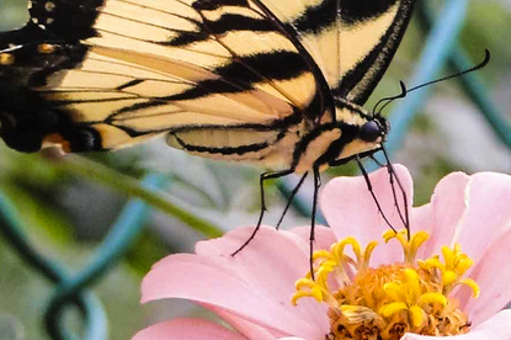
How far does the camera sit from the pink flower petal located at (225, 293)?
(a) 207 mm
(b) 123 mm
(a)
